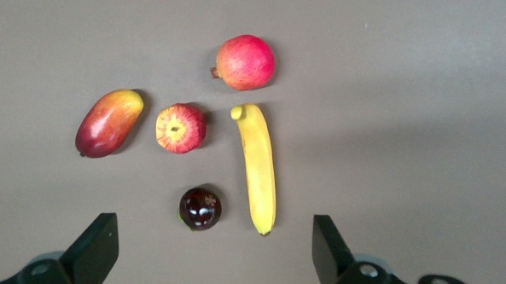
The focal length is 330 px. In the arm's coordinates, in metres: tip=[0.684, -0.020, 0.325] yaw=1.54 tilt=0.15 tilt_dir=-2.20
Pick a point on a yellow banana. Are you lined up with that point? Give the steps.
Yellow banana: at (256, 167)
Spot straight below the gripper: (255, 152)
Gap right in the image ≈ 0.002 m
Gap up in the image ≈ -0.021 m
Image right, in the arm's axes = (cos(yaw), sin(yaw)) = (cos(1.54), sin(1.54)) = (0.031, 1.000)
Image up, in the arm's axes = (-sin(yaw), cos(yaw)) = (-1.000, 0.031)
Move = gap right × image right + gap up × image up = 0.002 × (0.031, 1.000) + (-0.021) × (-1.000, 0.031) = (0.021, 0.001) m
New position = tip + move = (0.684, -0.020) + (0.021, 0.001) = (0.705, -0.019) m
Distance to move = √(0.021² + 0.001²) = 0.021 m
Lined up (within 0.02 m)? 0.021 ≥ 0.02, so no
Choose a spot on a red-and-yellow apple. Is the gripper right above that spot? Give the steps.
Red-and-yellow apple: at (180, 128)
Spot straight below the gripper: (255, 152)
Gap right in the image ≈ -0.096 m
Gap up in the image ≈ 0.034 m
Image right, in the arm's axes = (cos(yaw), sin(yaw)) = (cos(1.54), sin(1.54)) = (0.031, 1.000)
Image up, in the arm's axes = (-sin(yaw), cos(yaw)) = (-1.000, 0.031)
Move = gap right × image right + gap up × image up = -0.096 × (0.031, 1.000) + 0.034 × (-1.000, 0.031) = (-0.037, -0.095) m
New position = tip + move = (0.684, -0.020) + (-0.037, -0.095) = (0.647, -0.115) m
Distance to move = √((-0.037)² + (-0.095)²) = 0.102 m
Lined up (within 0.02 m)? 0.102 ≥ 0.02, so no
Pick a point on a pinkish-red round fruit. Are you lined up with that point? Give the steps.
Pinkish-red round fruit: at (245, 62)
Spot straight below the gripper: (255, 152)
Gap right in the image ≈ -0.008 m
Gap up in the image ≈ 0.116 m
Image right, in the arm's axes = (cos(yaw), sin(yaw)) = (cos(1.54), sin(1.54)) = (0.031, 1.000)
Image up, in the arm's axes = (-sin(yaw), cos(yaw)) = (-1.000, 0.031)
Move = gap right × image right + gap up × image up = -0.008 × (0.031, 1.000) + 0.116 × (-1.000, 0.031) = (-0.116, -0.004) m
New position = tip + move = (0.684, -0.020) + (-0.116, -0.004) = (0.568, -0.024) m
Distance to move = √((-0.116)² + (-0.004)²) = 0.116 m
Lined up (within 0.02 m)? 0.116 ≥ 0.02, so no
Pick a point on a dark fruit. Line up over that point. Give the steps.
Dark fruit: at (200, 207)
Spot straight below the gripper: (255, 152)
Gap right in the image ≈ -0.077 m
Gap up in the image ≈ -0.076 m
Image right, in the arm's axes = (cos(yaw), sin(yaw)) = (cos(1.54), sin(1.54)) = (0.031, 1.000)
Image up, in the arm's axes = (-sin(yaw), cos(yaw)) = (-1.000, 0.031)
Move = gap right × image right + gap up × image up = -0.077 × (0.031, 1.000) + (-0.076) × (-1.000, 0.031) = (0.074, -0.079) m
New position = tip + move = (0.684, -0.020) + (0.074, -0.079) = (0.758, -0.099) m
Distance to move = √(0.074² + (-0.079)²) = 0.108 m
Already lined up (within 0.02 m)? 0.108 ≥ 0.02, so no
